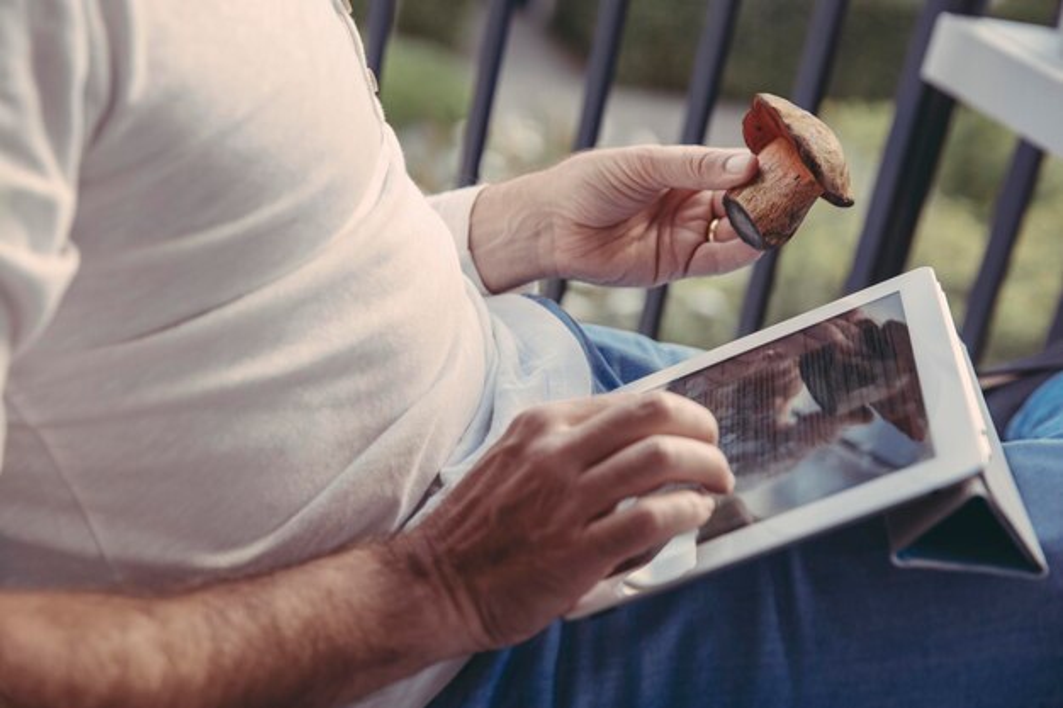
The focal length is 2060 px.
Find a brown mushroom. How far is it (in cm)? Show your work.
Location: (785, 172)
Endpoints: (763, 250), (802, 109)
Apparent span = sqrt((802 - 763)^2 + (250 - 109)^2) = 146 px
Physical span: about 8.5 cm
Depth = focal length * physical span / apparent span = 2060 * 8.5 / 146 = 119.9 cm
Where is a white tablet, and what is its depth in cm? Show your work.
Location: (822, 425)
Endpoints: (571, 615), (951, 333)
Apparent span = sqrt((951 - 571)^2 + (615 - 333)^2) = 473 px
Physical span: about 24.8 cm
Depth = focal length * physical span / apparent span = 2060 * 24.8 / 473 = 108.0 cm
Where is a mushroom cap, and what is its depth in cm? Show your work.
Location: (804, 141)
Endpoints: (753, 101), (851, 187)
Apparent span = sqrt((851 - 753)^2 + (187 - 101)^2) = 130 px
Physical span: about 7.6 cm
Depth = focal length * physical span / apparent span = 2060 * 7.6 / 130 = 120.4 cm
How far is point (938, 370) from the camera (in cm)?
109.0
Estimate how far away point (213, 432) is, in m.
1.058
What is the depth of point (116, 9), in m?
0.959
